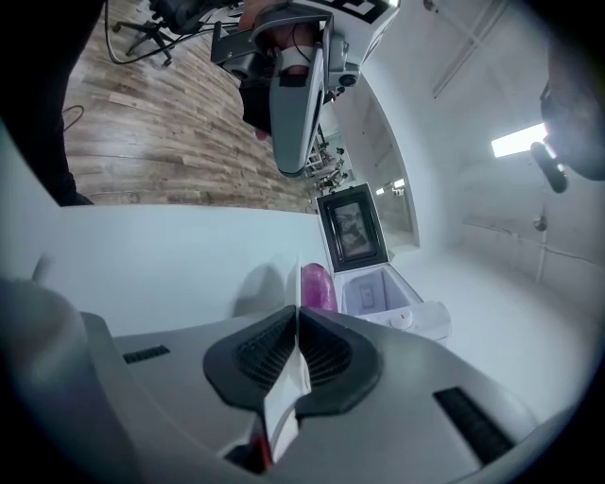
Looking at this photo, what's the depth of the surface at (216,307)? -> Approximately 0.10 metres
What's the distance from my viewpoint to the surface at (335,280)? -> Approximately 0.57 metres
Tell which is farther away: the surface at (413,230) or the surface at (347,170). -> The surface at (347,170)
